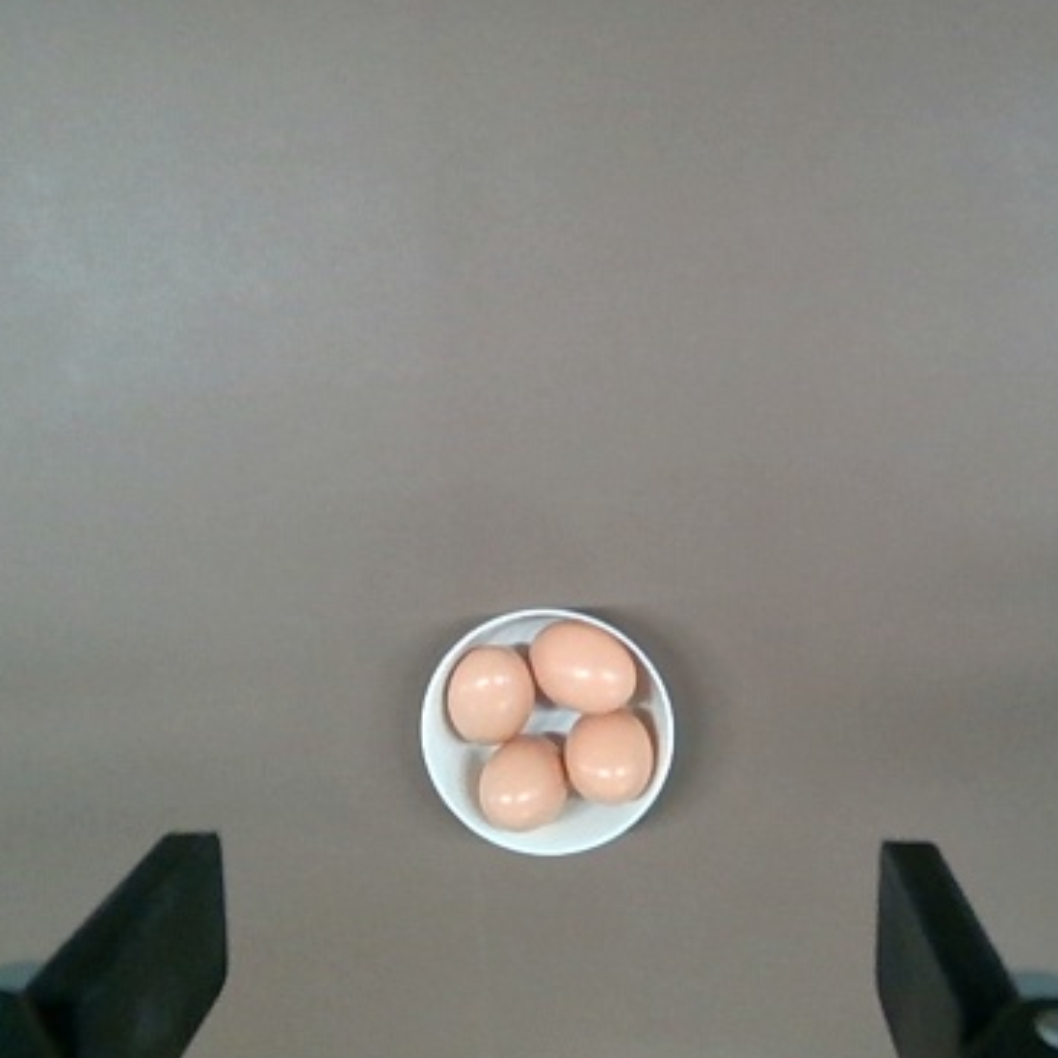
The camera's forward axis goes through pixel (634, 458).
**I need the 3D location of the topmost egg in the camera's coordinate frame (x forward, y left, z up). What is it in millimetres?**
[521, 23, -99]

